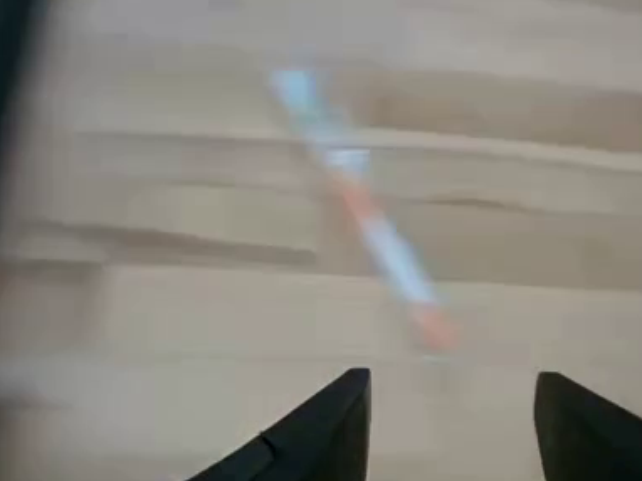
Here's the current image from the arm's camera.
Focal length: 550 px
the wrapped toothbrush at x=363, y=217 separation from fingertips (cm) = 21.5
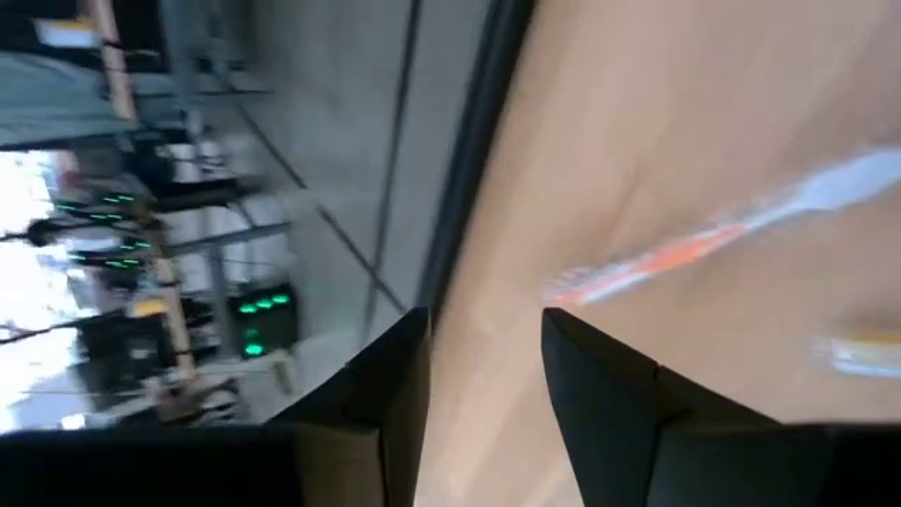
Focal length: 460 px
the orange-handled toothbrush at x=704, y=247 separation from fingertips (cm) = 15.1
